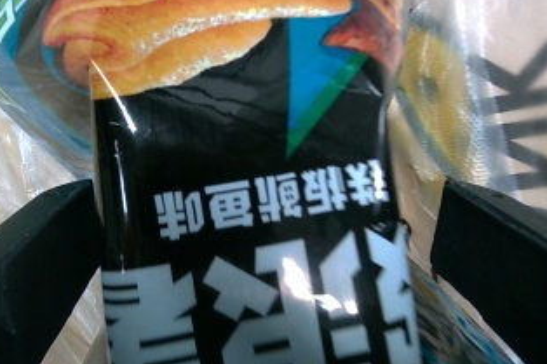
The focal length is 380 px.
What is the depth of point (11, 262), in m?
0.06
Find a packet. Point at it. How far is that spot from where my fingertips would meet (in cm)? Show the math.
Where the fingertips would meet: at (262, 192), depth ≈ 11.2 cm
Packet: at (237, 68), depth ≈ 5.8 cm
Forward = object depth - fingertip depth = 5.8 - 11.2 = -5.4 cm
Right of the fingertips ≈ -0.8 cm
Down from the fingertips ≈ -2.2 cm
Distance = sqrt(forward^2 + right^2 + down^2) = sqrt((-5.4)^2 + (-0.8)^2 + (-2.2)^2) = 5.9 cm
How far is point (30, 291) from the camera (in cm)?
6.6
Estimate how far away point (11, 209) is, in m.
0.14
